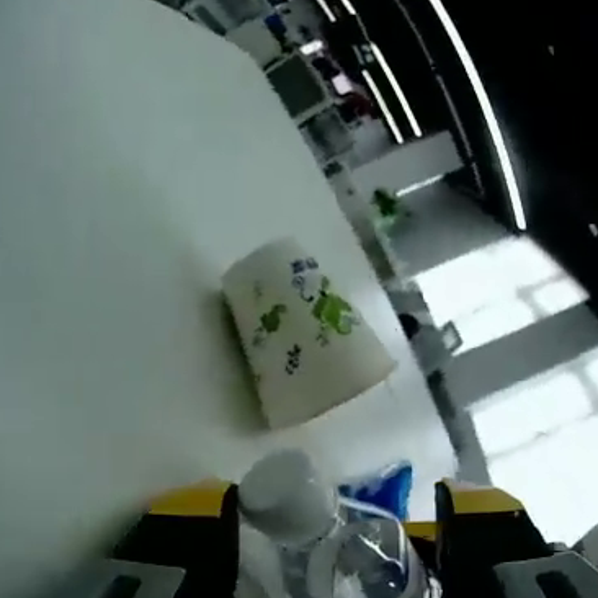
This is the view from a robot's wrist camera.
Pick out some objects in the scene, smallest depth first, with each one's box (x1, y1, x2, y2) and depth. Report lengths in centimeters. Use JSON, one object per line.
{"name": "white floral paper cup", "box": [222, 239, 395, 428], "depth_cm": 15.1}
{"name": "blue plastic packet", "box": [338, 461, 413, 521], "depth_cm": 24.4}
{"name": "green potted plant", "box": [373, 188, 408, 229], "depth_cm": 346.5}

